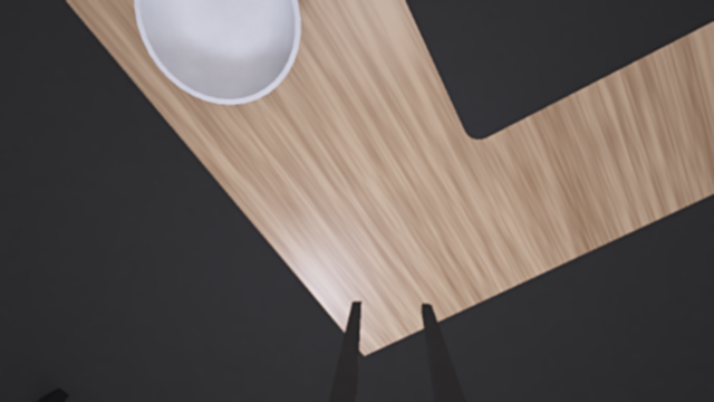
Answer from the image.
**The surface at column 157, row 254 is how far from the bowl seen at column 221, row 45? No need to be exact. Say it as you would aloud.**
one hundred eight centimetres

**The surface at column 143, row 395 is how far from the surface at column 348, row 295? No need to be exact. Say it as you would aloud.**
one hundred forty-eight centimetres

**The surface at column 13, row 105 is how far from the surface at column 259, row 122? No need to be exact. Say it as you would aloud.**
one hundred nine centimetres

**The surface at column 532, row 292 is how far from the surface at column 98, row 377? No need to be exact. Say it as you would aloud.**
one hundred fifty-four centimetres

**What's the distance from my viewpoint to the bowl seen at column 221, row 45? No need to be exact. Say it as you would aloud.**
twenty-four centimetres

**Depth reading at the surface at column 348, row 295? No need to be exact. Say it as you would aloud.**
thirty-two centimetres

